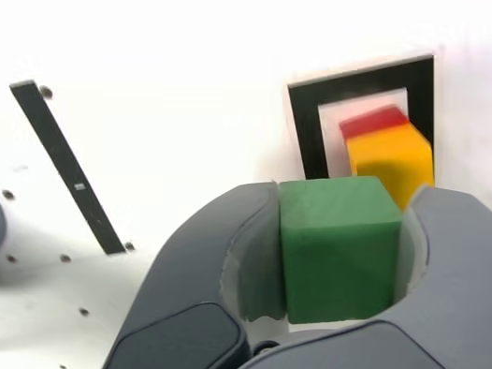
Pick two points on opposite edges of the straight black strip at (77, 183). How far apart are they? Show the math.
Actual size ≈ 14.6 cm
Opposite edges: (20, 83), (117, 252)
Apparent size = √((117 − 20)² + (252 − 83)²) = 195 px
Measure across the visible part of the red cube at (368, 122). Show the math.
Actual size ≈ 4.2 cm
Opposite edges: (341, 130), (403, 112)
Apparent size = √((403 − 341)² + (130 − 112)²) = 65 px
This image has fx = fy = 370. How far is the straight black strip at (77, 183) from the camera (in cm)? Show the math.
Depth = focal length × actual size ÷ apparent size = 370 × 14.6 ÷ 195 = 27.7 cm
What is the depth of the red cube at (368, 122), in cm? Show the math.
Depth = focal length × actual size ÷ apparent size = 370 × 4.2 ÷ 65 = 23.9 cm
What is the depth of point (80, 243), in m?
0.319
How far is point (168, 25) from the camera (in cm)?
23.0
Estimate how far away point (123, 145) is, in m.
0.272
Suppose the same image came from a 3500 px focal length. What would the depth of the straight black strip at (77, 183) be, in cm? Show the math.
Depth = focal length × actual size ÷ apparent size = 3500 × 14.6 ÷ 195 = 262.1 cm
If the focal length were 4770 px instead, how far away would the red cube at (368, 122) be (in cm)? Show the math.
Depth = focal length × actual size ÷ apparent size = 4770 × 4.2 ÷ 65 = 308.2 cm
